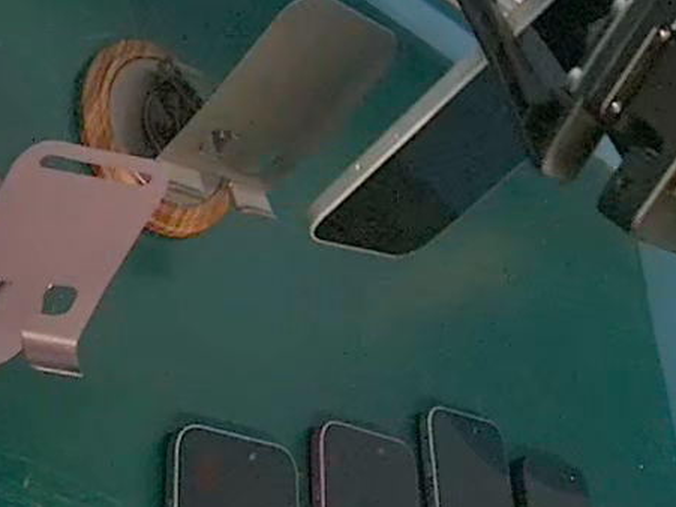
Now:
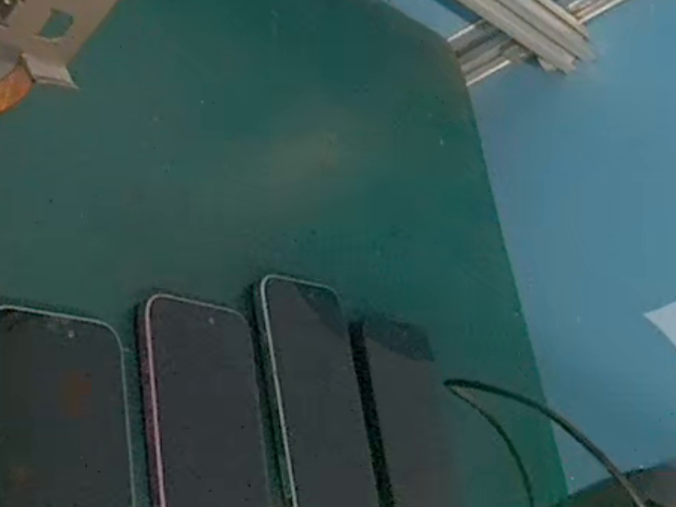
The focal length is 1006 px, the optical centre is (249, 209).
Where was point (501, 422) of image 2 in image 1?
out of view
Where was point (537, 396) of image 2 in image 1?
out of view
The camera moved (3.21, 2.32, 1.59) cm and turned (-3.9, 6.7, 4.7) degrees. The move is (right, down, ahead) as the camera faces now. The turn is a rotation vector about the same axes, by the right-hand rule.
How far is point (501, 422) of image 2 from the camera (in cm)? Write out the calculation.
In image 1: out of view, so can't triangulate
Depth: about 69.6 cm
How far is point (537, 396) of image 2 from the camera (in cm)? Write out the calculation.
In image 1: out of view, so can't triangulate
Depth: about 76.5 cm
